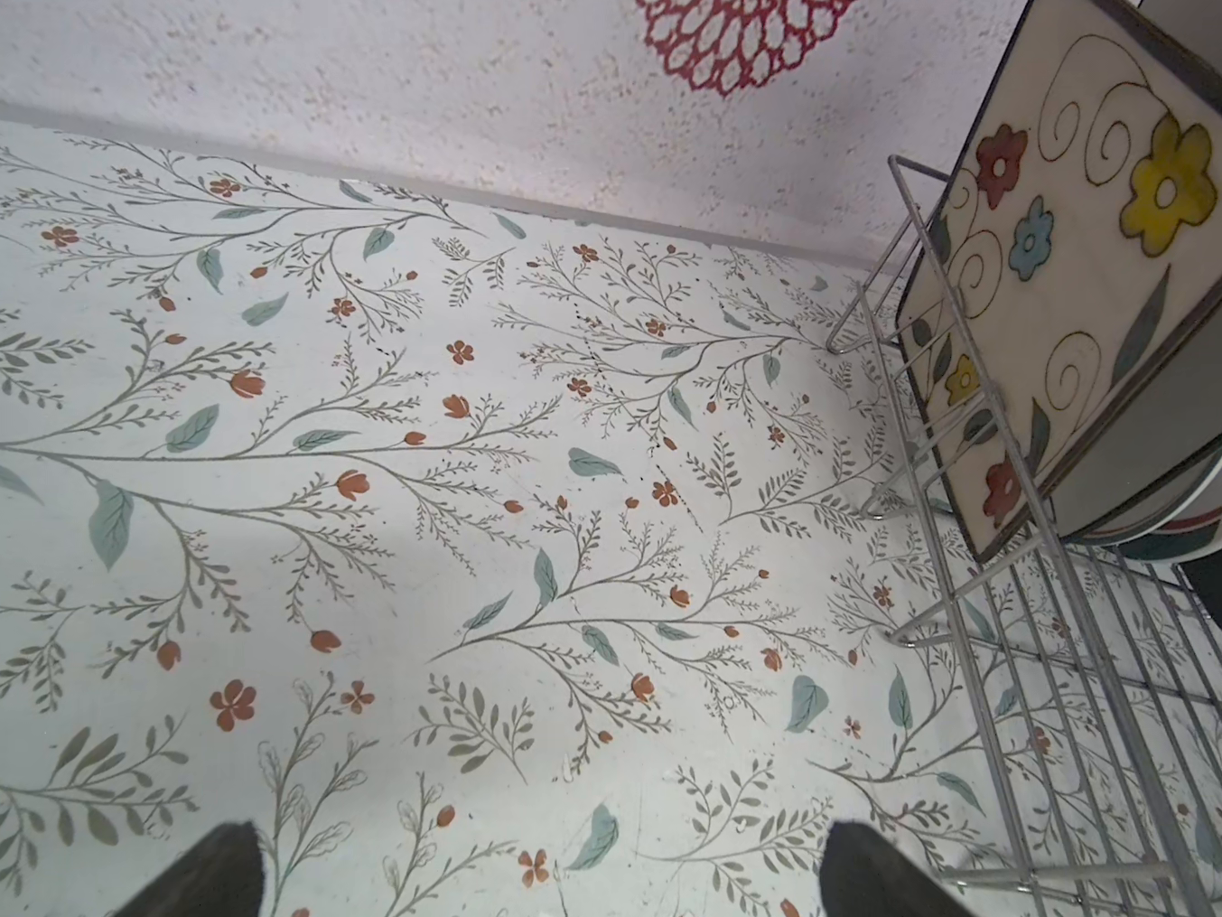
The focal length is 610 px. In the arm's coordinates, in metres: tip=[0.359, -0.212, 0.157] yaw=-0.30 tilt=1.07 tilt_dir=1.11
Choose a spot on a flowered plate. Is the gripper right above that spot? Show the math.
Flowered plate: at (1126, 185)
Spot straight below the gripper: (417, 908)
Gap right in the image ≈ 0.251 m
Gap up in the image ≈ 0.237 m
Image right, in the arm's axes = (cos(yaw), sin(yaw)) = (cos(-0.30), sin(-0.30)) = (0.955, -0.296)
Image up, in the arm's axes = (-sin(yaw), cos(yaw)) = (0.296, 0.955)
Move = gap right × image right + gap up × image up = 0.251 × (0.955, -0.296) + 0.237 × (0.296, 0.955) = (0.310, 0.152) m
Target = tip + move = (0.359, -0.212) + (0.310, 0.152) = (0.669, -0.060) m
Length of the move = √(0.310² + 0.152²) = 0.345 m
Lined up (within 0.02 m)? 0.345 ≥ 0.02, so no
